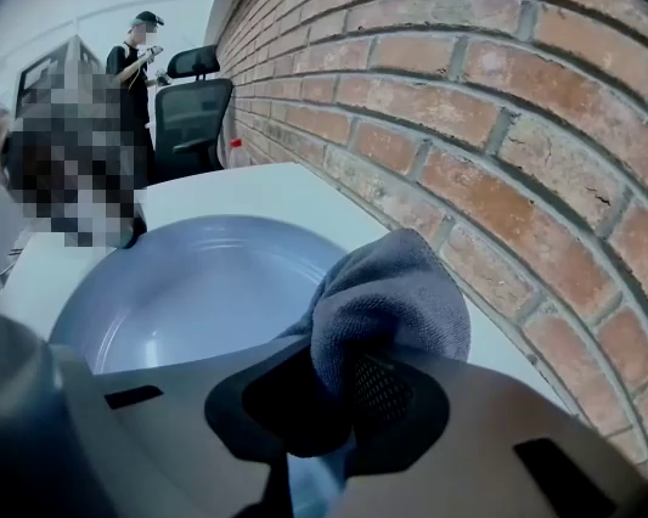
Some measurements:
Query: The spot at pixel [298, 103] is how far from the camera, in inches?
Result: Approximately 12.5 inches.
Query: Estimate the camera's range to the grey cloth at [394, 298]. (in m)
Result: About 0.093 metres.
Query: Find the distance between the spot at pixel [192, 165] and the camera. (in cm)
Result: Estimated at 74.1 centimetres.
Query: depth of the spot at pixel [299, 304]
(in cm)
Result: About 14.3 centimetres.
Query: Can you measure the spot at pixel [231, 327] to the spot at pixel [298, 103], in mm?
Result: 432 millimetres
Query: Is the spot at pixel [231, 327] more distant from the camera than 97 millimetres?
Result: Yes.
